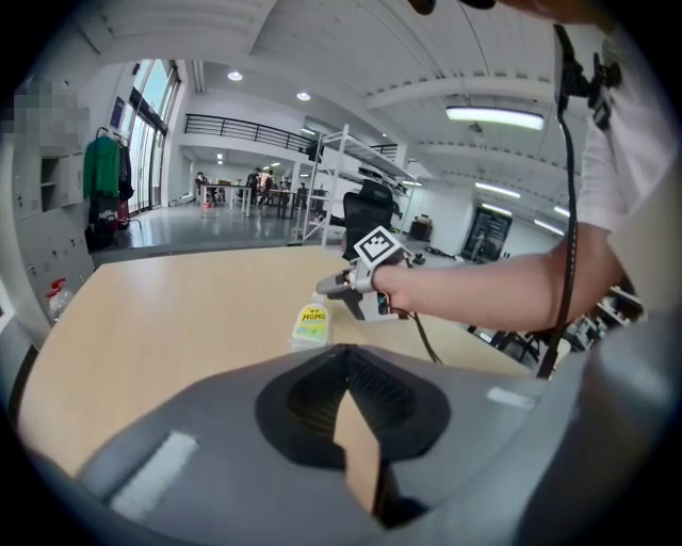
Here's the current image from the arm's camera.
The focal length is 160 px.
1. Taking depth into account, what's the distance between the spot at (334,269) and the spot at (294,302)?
It comes to 26.6 centimeters.
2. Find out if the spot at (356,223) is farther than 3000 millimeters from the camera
no
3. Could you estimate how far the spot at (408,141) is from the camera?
The spot at (408,141) sits about 267.0 centimeters away.
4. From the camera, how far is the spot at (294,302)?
The camera is 40.2 centimeters from the spot at (294,302).
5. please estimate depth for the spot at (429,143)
Approximately 267.0 centimeters.
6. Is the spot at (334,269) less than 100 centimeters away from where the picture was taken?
yes
